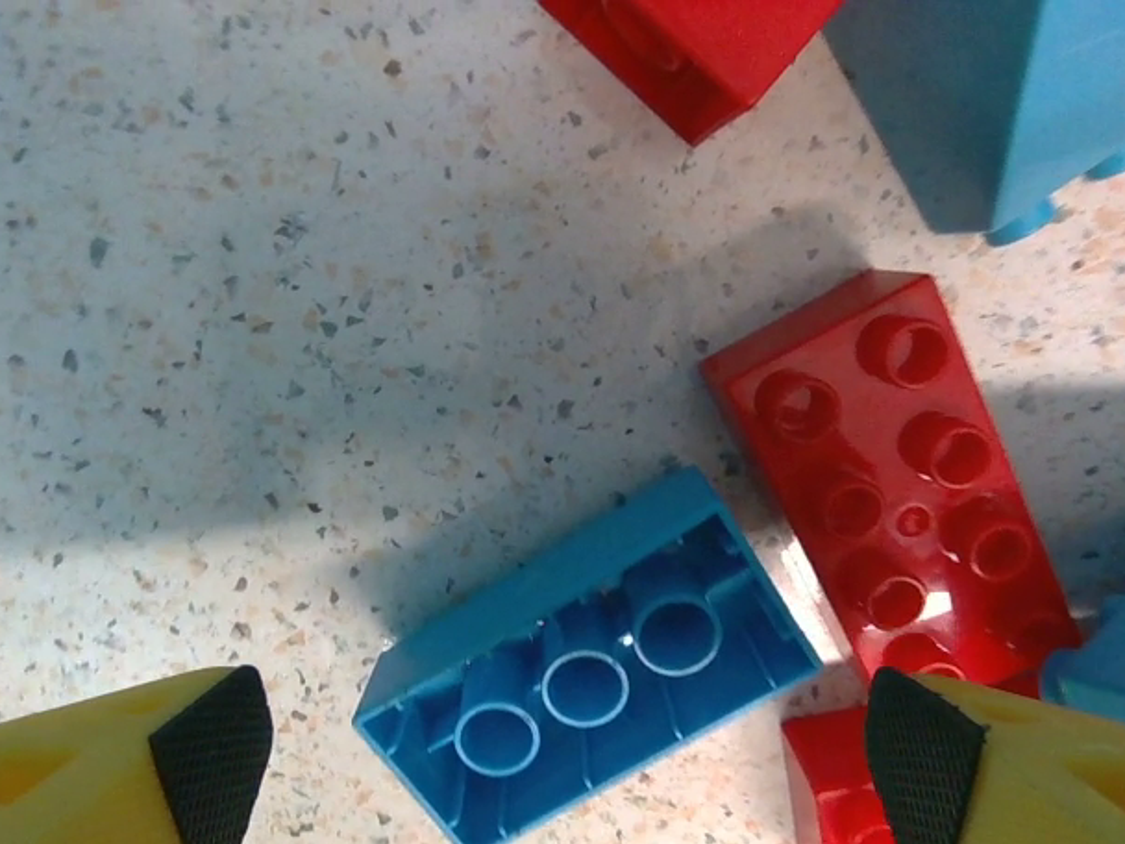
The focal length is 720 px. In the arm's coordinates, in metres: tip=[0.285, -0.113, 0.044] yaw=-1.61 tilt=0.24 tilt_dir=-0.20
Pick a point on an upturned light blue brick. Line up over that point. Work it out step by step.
Upturned light blue brick: pixel (585, 693)
Spot straight below the gripper: (563, 652)
Error right in the image ≈ 0.003 m
Error up in the image ≈ -0.007 m
Image right, in the arm's axes = (cos(yaw), sin(yaw)) = (cos(-1.61), sin(-1.61)) = (-0.039, -0.999)
Image up, in the arm's axes = (-sin(yaw), cos(yaw)) = (0.999, -0.039)
Move = error right × image right + error up × image up = 0.003 × (-0.039, -0.999) + (-0.007) × (0.999, -0.039) = (-0.007, -0.003) m
Goal = tip + move = (0.285, -0.113) + (-0.007, -0.003) = (0.278, -0.116) m
Length of the move = √((-0.007)² + (-0.003)²) = 0.008 m
Lined up already (within 0.02 m)? 0.008 < 0.02, so yes
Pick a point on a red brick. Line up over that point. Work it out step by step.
Red brick: pixel (890, 474)
Spot straight below the gripper: (563, 652)
Error right in the image ≈ 0.047 m
Error up in the image ≈ 0.027 m
Image right, in the arm's axes = (cos(yaw), sin(yaw)) = (cos(-1.61), sin(-1.61)) = (-0.039, -0.999)
Image up, in the arm's axes = (-sin(yaw), cos(yaw)) = (0.999, -0.039)
Move = error right × image right + error up × image up = 0.047 × (-0.039, -0.999) + 0.027 × (0.999, -0.039) = (0.025, -0.048) m
Goal = tip + move = (0.285, -0.113) + (0.025, -0.048) = (0.310, -0.161) m
Length of the move = √(0.025² + (-0.048)²) = 0.054 m
Lined up already (within 0.02 m)? 0.054 ≥ 0.02, so no
